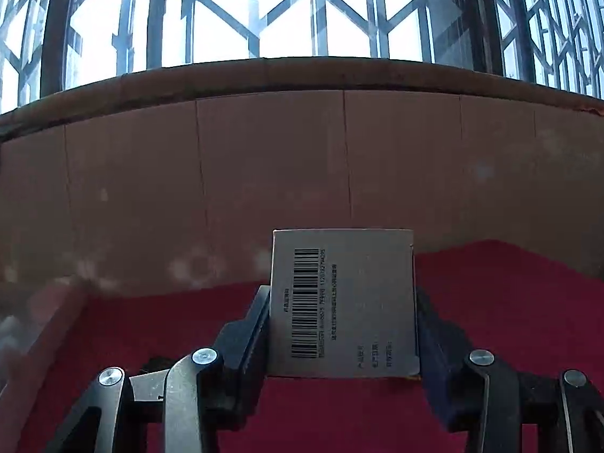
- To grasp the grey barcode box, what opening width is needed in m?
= 0.046
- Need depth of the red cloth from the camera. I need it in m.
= 0.307
